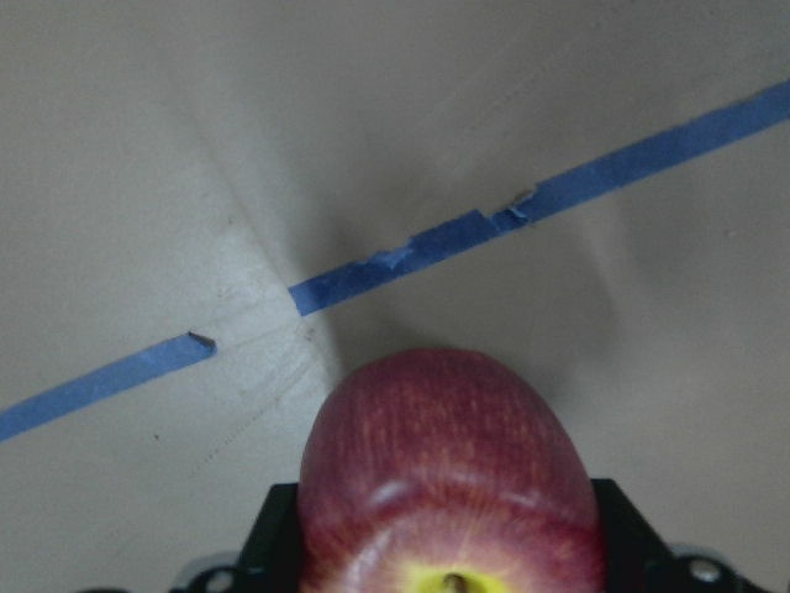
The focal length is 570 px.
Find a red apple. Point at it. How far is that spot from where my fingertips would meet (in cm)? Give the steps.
Where the fingertips would meet: at (439, 503), depth: about 16.0 cm
Red apple: at (446, 482), depth: about 11.7 cm
Forward = object depth - fingertip depth = 11.7 - 16.0 = -4.3 cm
Right of the fingertips: about -0.2 cm
Down from the fingertips: about -2.0 cm
Straight-line distance = sqrt(forward^2 + right^2 + down^2) = sqrt((-4.3)^2 + (-0.2)^2 + (-2.0)^2) = 4.7 cm
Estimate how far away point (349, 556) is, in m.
0.12
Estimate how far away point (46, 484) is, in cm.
19.6
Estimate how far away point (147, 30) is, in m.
0.14
